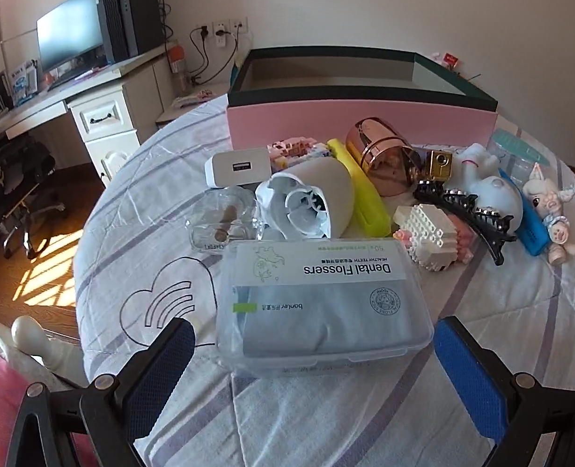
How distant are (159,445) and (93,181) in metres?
2.017

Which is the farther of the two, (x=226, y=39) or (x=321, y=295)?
(x=226, y=39)

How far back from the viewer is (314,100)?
0.764 ft

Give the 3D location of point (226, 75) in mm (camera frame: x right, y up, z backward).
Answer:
(-320, 788, -1273)

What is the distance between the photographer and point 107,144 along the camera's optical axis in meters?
0.979

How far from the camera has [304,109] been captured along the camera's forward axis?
0.239 metres

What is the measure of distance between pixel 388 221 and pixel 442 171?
5.4 cm

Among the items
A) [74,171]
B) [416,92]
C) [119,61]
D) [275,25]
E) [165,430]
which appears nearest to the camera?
[165,430]

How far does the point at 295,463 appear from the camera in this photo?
90mm

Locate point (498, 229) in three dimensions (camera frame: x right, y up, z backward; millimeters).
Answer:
(123, 3, -136)

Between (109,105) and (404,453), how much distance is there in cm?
120.0

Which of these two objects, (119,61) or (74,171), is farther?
(74,171)

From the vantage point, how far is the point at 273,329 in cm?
10.6

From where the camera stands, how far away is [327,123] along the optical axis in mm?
248

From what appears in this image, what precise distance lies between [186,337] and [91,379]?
88 mm

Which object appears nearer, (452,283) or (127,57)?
(452,283)

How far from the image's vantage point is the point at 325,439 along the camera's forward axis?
0.097 metres

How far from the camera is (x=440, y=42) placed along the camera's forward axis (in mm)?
1077

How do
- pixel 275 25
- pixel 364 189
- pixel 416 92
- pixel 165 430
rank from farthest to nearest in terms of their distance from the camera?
1. pixel 275 25
2. pixel 416 92
3. pixel 364 189
4. pixel 165 430

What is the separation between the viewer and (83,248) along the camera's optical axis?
0.189 metres

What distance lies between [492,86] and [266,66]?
154.3 cm

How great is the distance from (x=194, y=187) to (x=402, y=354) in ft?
0.634

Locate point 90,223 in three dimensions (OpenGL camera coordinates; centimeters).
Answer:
(-17.1, 0.9, -20.7)
